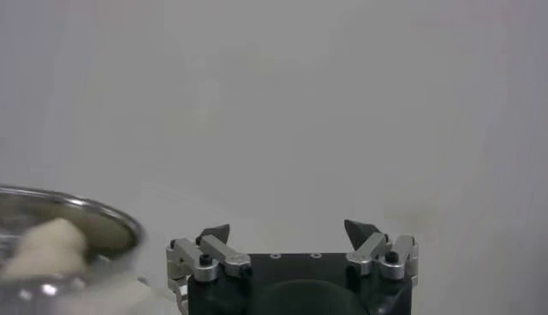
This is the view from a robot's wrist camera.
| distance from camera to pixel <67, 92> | 712 millimetres |
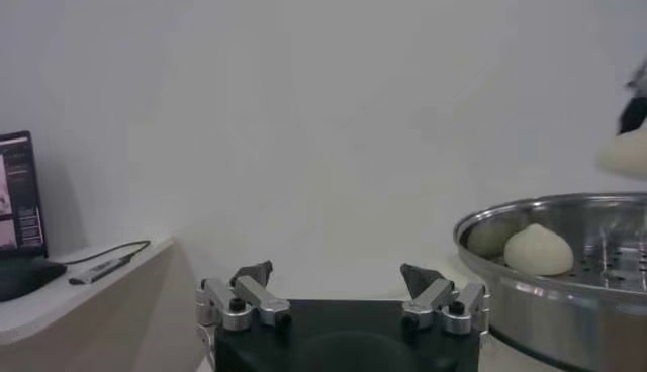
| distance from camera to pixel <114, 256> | 569 millimetres |
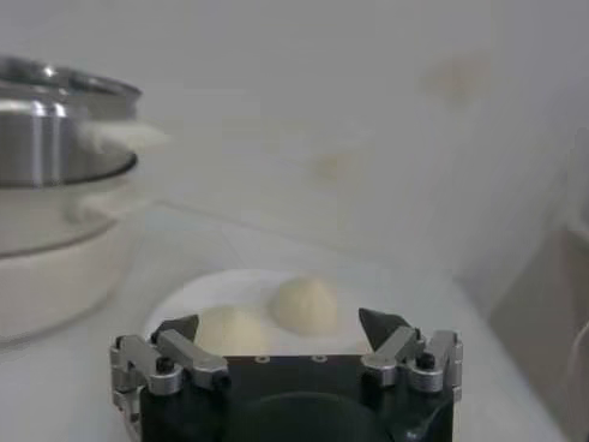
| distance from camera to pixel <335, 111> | 635 millimetres |
